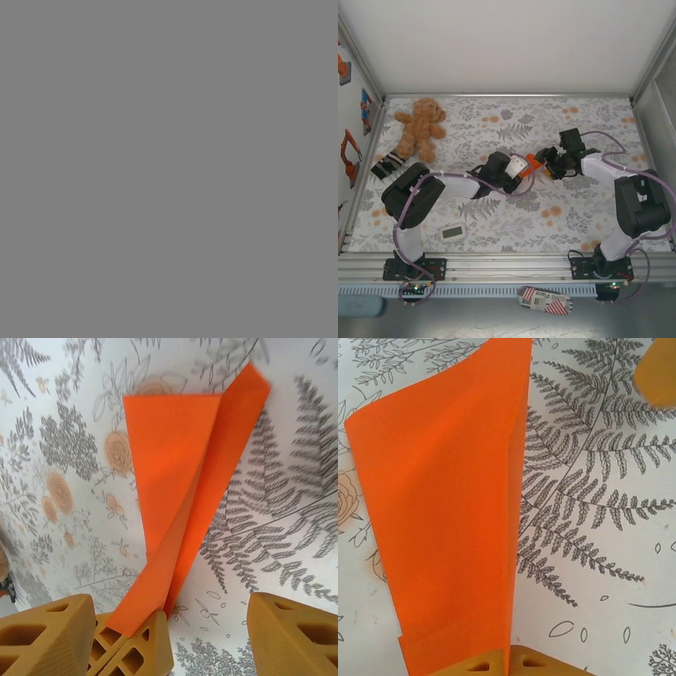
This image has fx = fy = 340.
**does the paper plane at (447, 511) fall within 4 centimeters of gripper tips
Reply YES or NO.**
NO

